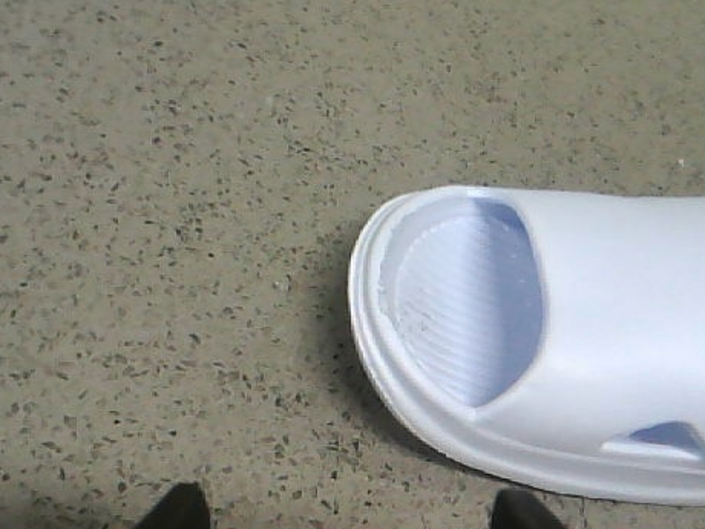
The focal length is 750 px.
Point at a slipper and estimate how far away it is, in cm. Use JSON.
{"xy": [633, 348], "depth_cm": 19.7}
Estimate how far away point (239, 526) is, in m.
0.186
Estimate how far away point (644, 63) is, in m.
0.364
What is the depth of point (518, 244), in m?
0.230
